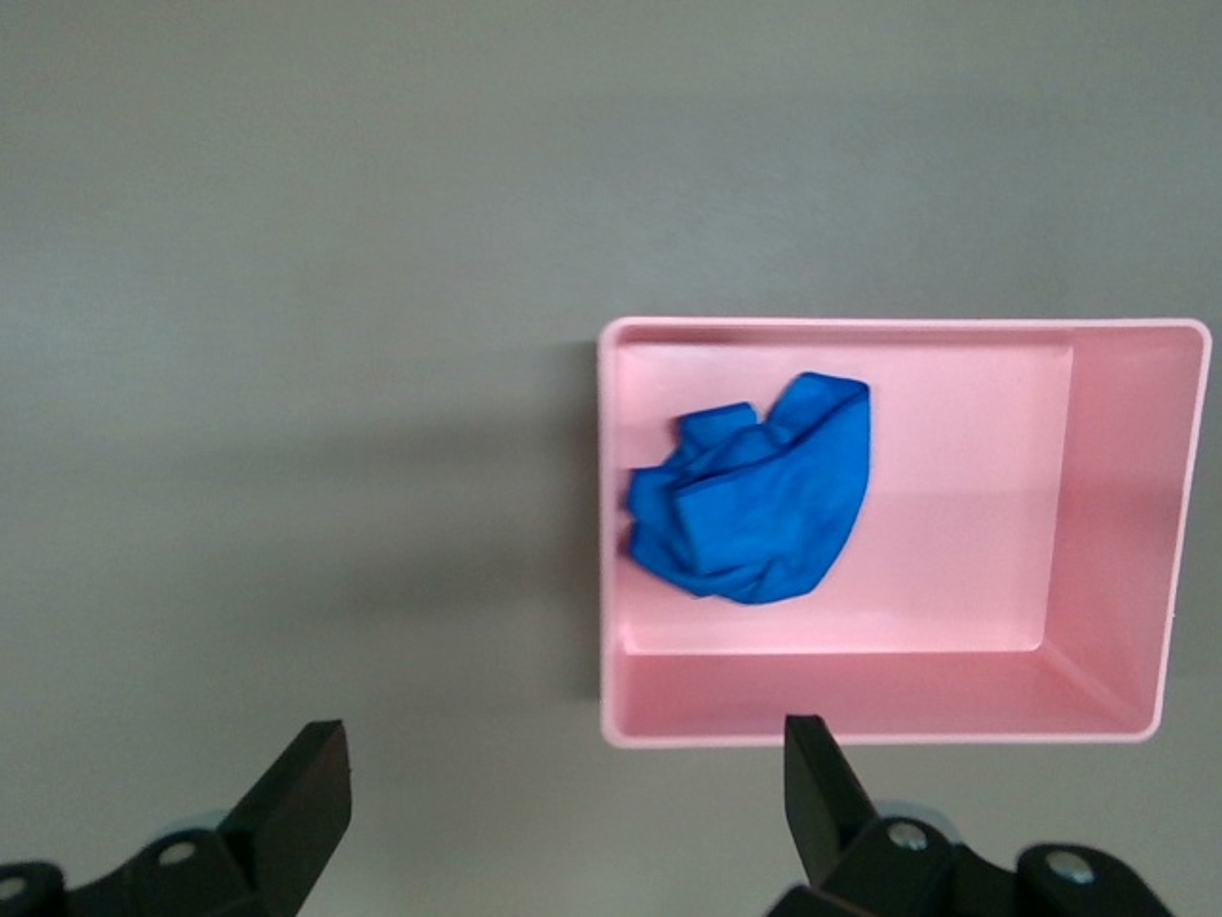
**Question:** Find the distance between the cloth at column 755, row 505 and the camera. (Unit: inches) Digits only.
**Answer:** 18.1

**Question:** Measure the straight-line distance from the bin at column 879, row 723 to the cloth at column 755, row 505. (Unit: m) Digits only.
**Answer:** 0.149

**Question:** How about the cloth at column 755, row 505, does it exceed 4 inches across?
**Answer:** yes

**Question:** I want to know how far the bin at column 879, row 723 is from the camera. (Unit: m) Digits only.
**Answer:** 0.442

